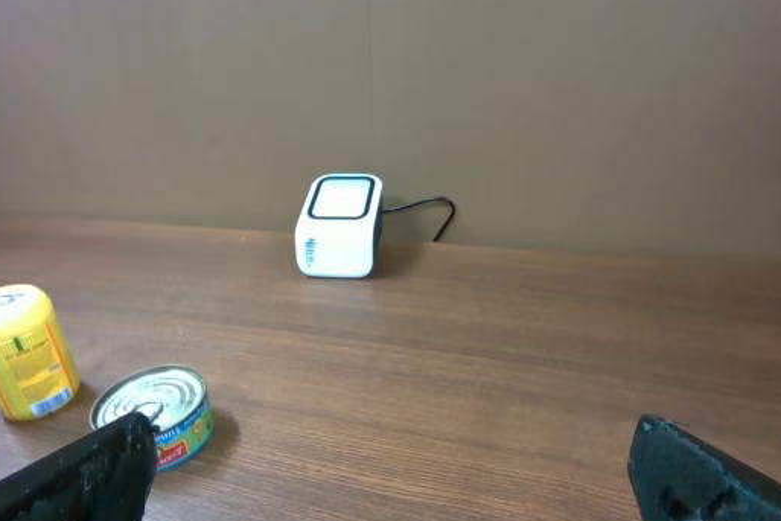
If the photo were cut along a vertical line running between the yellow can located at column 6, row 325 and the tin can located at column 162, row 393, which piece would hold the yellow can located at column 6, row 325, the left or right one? left
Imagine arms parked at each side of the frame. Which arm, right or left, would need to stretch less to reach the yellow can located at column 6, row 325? left
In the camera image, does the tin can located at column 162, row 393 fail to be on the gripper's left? no
